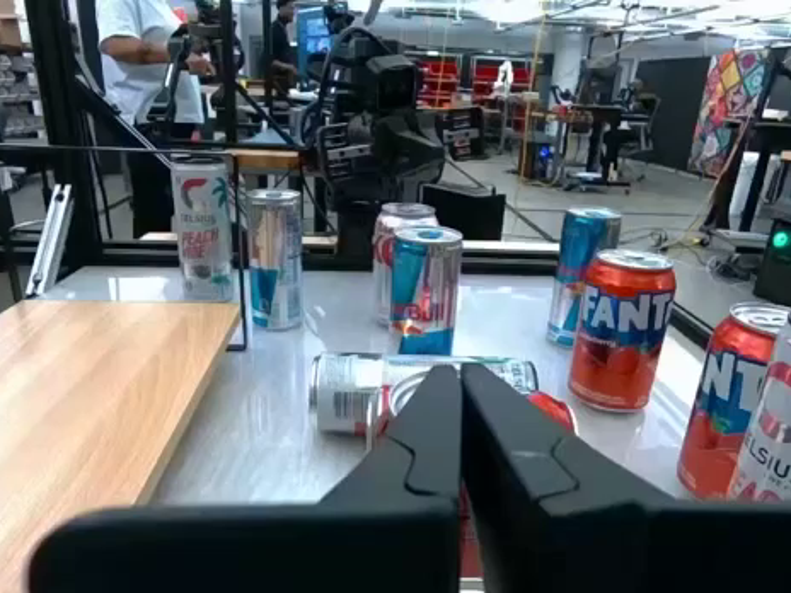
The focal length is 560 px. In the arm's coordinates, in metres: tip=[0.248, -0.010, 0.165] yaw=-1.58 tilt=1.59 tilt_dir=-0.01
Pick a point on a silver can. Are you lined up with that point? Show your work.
Silver can: pixel (275, 203)
Where the gripper would land if it went straight down: below the picture
Gap right in the picture ≈ -0.125 m
Gap up in the picture ≈ 0.420 m
Picture right, in the arm's axes = (cos(yaw), sin(yaw)) = (cos(-1.58), sin(-1.58)) = (-0.009, -1.000)
Picture up, in the arm's axes = (-sin(yaw), cos(yaw)) = (1.000, -0.009)
Move = gap right × picture right + gap up × picture up = -0.125 × (-0.009, -1.000) + 0.420 × (1.000, -0.009) = (0.421, 0.121) m
New position = tip + move = (0.248, -0.010) + (0.421, 0.121) = (0.669, 0.111) m
Distance to move = √(0.421² + 0.121²) = 0.438 m
Lined up (within 0.02 m)? 0.438 ≥ 0.02, so no
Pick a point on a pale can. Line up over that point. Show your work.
Pale can: pixel (200, 176)
Where the gripper would land if it went straight down: below the picture
Gap right in the picture ≈ -0.169 m
Gap up in the picture ≈ 0.349 m
Picture right, in the arm's axes = (cos(yaw), sin(yaw)) = (cos(-1.58), sin(-1.58)) = (-0.009, -1.000)
Picture up, in the arm's axes = (-sin(yaw), cos(yaw)) = (1.000, -0.009)
Move = gap right × picture right + gap up × picture up = -0.169 × (-0.009, -1.000) + 0.349 × (1.000, -0.009) = (0.351, 0.166) m
New position = tip + move = (0.248, -0.010) + (0.351, 0.166) = (0.599, 0.156) m
Distance to move = √(0.351² + 0.166²) = 0.388 m
Lined up before moving (within 0.02 m)? 0.388 ≥ 0.02, so no
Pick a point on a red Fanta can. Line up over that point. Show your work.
Red Fanta can: pixel (628, 299)
Where the gripper would land if it went straight down: below the picture
Gap right in the picture ≈ 0.160 m
Gap up in the picture ≈ 0.290 m
Picture right, in the arm's axes = (cos(yaw), sin(yaw)) = (cos(-1.58), sin(-1.58)) = (-0.009, -1.000)
Picture up, in the arm's axes = (-sin(yaw), cos(yaw)) = (1.000, -0.009)
Move = gap right × picture right + gap up × picture up = 0.160 × (-0.009, -1.000) + 0.290 × (1.000, -0.009) = (0.289, -0.163) m
New position = tip + move = (0.248, -0.010) + (0.289, -0.163) = (0.537, -0.173) m
Distance to move = √(0.289² + (-0.163)²) = 0.332 m
Lined up before moving (within 0.02 m)? 0.332 ≥ 0.02, so no
